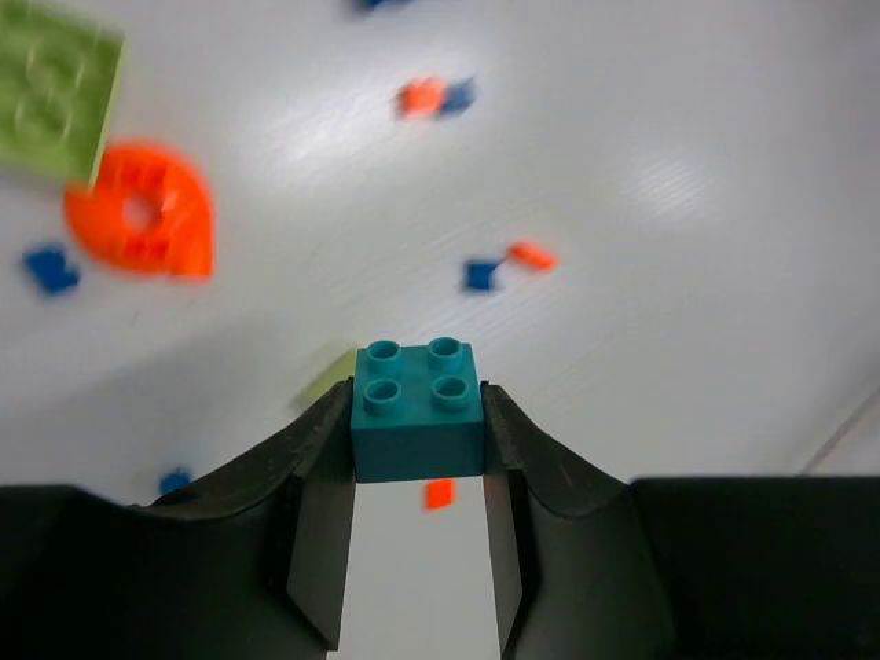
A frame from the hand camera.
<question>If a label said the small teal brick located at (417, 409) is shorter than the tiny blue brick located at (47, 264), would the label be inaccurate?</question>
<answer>yes</answer>
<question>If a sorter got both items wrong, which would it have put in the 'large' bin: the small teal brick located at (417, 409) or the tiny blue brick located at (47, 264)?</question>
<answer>the tiny blue brick</answer>
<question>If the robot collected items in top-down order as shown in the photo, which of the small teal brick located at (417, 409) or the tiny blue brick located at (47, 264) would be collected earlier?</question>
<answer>the tiny blue brick</answer>
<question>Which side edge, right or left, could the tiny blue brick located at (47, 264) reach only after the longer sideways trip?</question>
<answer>right</answer>
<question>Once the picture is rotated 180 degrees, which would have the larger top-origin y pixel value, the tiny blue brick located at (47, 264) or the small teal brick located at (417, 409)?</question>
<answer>the tiny blue brick</answer>
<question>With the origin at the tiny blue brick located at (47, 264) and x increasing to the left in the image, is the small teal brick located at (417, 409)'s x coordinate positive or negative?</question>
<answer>negative</answer>
